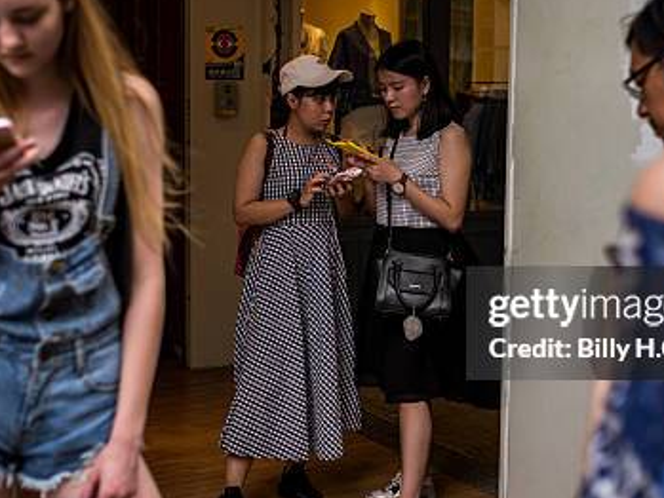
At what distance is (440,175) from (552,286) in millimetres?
658

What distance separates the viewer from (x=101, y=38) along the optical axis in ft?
5.52

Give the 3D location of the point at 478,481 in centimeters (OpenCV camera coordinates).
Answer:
(56, 89, 430)

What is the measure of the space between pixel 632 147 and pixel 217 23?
132 inches

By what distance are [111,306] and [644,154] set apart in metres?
1.58

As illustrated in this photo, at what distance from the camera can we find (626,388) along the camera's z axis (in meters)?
1.02

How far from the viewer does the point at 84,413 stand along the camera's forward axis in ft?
5.53

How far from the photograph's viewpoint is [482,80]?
6.22m

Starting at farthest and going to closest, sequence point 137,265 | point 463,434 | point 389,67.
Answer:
point 463,434 → point 389,67 → point 137,265

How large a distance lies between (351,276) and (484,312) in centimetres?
206

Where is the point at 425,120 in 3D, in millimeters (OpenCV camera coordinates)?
(313, -431, 3702)

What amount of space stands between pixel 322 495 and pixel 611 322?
2615 millimetres

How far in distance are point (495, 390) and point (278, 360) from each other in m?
0.78

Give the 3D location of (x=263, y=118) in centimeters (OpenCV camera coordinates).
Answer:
(-37, -70, 593)

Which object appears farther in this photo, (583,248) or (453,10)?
(453,10)

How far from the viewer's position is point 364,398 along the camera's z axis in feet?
18.3

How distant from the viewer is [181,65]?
5.77 meters

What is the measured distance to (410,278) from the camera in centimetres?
357

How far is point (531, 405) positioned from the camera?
126 inches

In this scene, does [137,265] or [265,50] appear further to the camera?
[265,50]

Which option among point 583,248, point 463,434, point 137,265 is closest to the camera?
point 137,265

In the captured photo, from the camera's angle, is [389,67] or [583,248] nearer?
[583,248]

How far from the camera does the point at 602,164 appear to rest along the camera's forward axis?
114 inches
